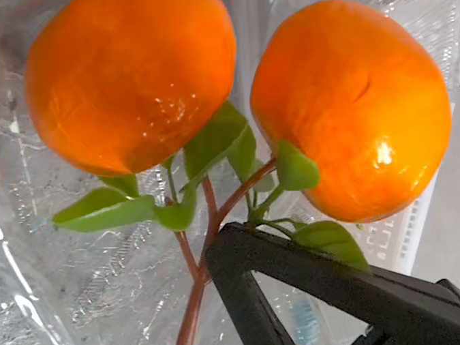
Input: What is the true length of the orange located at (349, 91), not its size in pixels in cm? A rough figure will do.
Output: 6
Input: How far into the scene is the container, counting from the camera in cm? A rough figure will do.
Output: 24
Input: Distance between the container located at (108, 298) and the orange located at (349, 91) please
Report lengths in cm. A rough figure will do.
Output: 16
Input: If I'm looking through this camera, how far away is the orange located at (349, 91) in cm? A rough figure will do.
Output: 12
